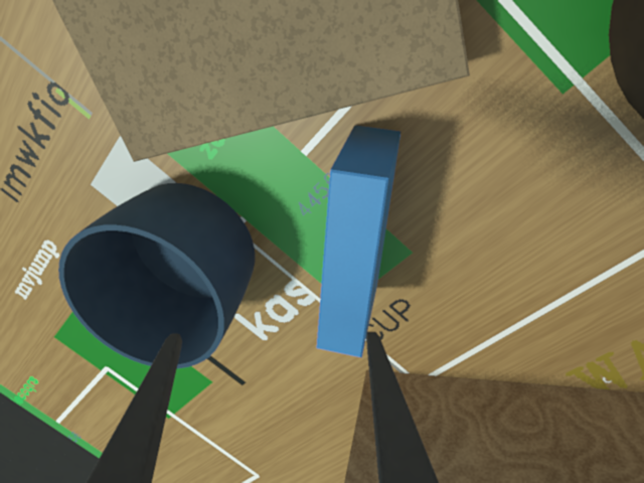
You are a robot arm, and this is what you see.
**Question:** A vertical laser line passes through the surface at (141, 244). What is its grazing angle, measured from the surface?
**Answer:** 90°

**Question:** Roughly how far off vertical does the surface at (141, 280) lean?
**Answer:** 7°

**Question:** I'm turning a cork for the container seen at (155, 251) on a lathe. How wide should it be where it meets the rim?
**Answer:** 8.0 centimeters

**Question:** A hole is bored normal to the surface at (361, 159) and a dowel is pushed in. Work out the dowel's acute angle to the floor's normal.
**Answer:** 90°

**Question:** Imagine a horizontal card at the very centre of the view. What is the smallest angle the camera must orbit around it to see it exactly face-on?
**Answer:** 33°

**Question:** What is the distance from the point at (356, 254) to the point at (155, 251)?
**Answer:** 14.5 centimeters

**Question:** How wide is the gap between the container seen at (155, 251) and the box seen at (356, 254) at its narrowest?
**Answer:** 4.4 centimeters

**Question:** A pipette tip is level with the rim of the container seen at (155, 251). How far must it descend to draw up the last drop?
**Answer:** 5.3 centimeters

